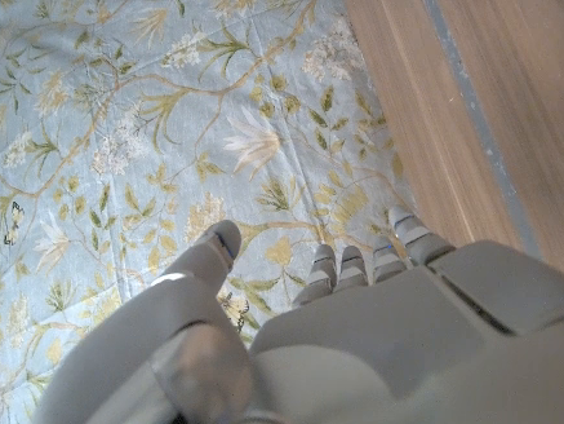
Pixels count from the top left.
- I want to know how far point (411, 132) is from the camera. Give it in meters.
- 0.384 meters
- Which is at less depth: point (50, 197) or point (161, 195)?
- Point (161, 195)
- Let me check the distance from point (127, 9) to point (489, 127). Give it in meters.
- 0.764 meters
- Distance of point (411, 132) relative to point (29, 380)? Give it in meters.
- 0.747 meters
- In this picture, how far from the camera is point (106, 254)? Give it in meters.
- 0.522 meters
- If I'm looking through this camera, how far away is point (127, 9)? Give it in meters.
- 0.671 meters
